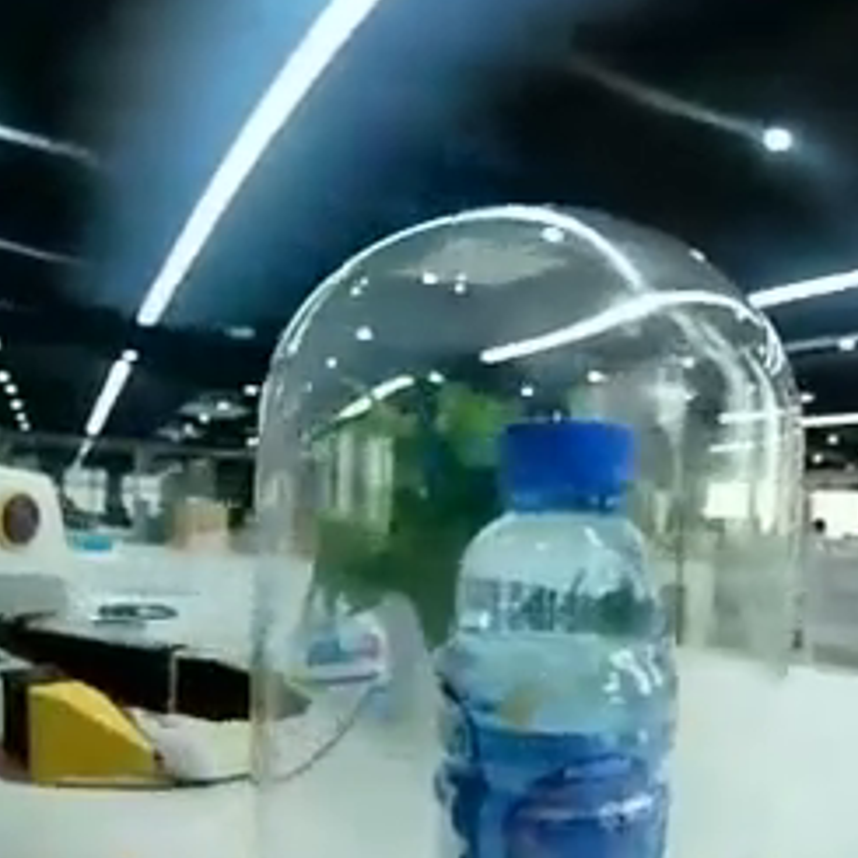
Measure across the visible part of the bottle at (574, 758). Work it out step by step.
Physical span ≈ 6.2 cm
Endpoints: (443, 758), (670, 758)
Span in pixels = 670 - 443 = 227 px
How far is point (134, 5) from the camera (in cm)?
209.9
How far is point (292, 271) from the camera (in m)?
4.46
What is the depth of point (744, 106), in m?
2.62
